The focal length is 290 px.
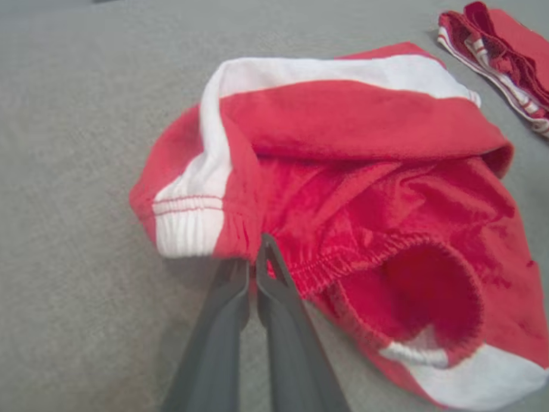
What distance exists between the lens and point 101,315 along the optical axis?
0.12 meters

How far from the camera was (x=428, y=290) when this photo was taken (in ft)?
0.44

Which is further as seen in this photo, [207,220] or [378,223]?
[378,223]

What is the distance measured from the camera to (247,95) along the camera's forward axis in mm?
126

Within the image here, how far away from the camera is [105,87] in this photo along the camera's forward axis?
0.592 feet

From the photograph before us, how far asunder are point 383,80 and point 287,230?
0.09m

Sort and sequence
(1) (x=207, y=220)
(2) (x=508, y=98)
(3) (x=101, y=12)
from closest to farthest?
(1) (x=207, y=220), (3) (x=101, y=12), (2) (x=508, y=98)

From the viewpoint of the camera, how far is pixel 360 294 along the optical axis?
0.14 meters

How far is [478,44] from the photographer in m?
0.32

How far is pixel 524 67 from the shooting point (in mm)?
308

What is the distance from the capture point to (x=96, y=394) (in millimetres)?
112

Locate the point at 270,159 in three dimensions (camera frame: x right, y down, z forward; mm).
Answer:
(-2, -22, 142)

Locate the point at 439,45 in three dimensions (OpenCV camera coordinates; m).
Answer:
(0.184, -0.179, 0.332)

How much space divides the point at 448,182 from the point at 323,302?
0.10 metres

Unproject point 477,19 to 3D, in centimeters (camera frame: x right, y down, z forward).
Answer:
(21.6, -19.8, 31.4)

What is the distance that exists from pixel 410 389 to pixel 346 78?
15.0 cm

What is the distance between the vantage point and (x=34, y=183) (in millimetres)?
140

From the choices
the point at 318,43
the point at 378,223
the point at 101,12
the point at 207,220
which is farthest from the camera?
the point at 318,43

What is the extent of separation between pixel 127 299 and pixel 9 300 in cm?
4.8

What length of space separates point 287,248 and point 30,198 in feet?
0.42

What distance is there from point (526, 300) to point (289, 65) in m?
0.17

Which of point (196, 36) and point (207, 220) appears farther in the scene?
point (196, 36)

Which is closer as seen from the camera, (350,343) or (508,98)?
(350,343)
